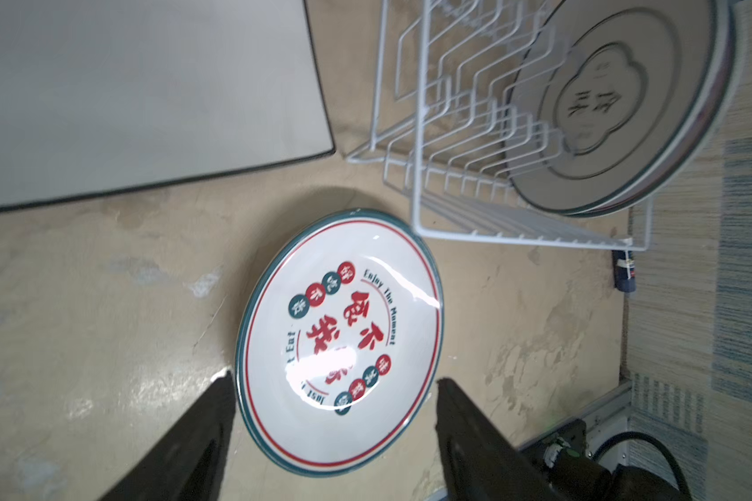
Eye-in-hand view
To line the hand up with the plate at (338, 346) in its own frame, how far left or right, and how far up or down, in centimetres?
0.5 cm to the right; 11.4 cm down
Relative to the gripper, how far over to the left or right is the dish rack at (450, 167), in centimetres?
13.3 cm to the right
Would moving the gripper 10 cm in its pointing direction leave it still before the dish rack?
yes
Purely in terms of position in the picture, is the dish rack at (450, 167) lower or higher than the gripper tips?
higher
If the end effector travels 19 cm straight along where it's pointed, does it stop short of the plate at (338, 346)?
no
